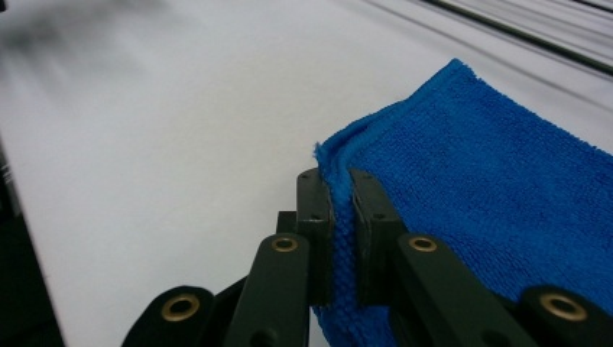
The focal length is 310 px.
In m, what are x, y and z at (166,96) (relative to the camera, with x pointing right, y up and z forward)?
(-0.102, 0.058, 0.231)

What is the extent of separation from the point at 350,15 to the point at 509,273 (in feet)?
0.727

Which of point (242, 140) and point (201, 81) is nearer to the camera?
point (242, 140)

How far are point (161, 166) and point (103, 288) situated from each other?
0.243ft

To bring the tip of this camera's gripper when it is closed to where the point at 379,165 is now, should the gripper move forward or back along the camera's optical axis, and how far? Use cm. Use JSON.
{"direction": "forward", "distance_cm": 2.4}

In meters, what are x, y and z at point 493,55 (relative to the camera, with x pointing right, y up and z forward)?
(0.123, 0.078, 0.203)

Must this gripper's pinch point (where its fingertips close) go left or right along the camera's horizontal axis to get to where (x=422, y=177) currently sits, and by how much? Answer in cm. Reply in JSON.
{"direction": "right", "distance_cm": 3.7}

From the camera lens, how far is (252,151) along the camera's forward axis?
0.629 ft

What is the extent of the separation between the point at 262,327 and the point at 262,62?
217 mm

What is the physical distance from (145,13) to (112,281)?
0.843 ft

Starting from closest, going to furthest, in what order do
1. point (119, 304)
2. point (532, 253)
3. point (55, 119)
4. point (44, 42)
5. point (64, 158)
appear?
point (532, 253), point (119, 304), point (64, 158), point (55, 119), point (44, 42)

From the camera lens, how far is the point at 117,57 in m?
0.267

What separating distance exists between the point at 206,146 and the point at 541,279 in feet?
0.582

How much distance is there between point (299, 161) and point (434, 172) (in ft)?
0.263

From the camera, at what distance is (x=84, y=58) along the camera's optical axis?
273 millimetres

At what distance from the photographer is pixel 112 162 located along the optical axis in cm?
20.4

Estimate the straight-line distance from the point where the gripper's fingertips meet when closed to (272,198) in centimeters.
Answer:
6.6

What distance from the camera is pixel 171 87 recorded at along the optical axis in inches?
9.27

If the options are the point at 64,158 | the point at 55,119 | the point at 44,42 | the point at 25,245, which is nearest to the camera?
the point at 25,245

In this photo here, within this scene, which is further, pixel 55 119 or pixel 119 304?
pixel 55 119

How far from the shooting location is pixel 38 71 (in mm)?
272

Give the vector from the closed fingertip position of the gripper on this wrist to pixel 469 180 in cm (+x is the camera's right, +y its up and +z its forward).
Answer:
(5.3, 0.6, 0.6)

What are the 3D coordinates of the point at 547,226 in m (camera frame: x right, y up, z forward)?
(0.079, -0.017, 0.101)

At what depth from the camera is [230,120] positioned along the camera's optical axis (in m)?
0.208

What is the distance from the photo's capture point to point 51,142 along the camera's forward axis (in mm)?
222

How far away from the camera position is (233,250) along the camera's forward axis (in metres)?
0.160

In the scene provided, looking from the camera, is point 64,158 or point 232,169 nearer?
point 232,169
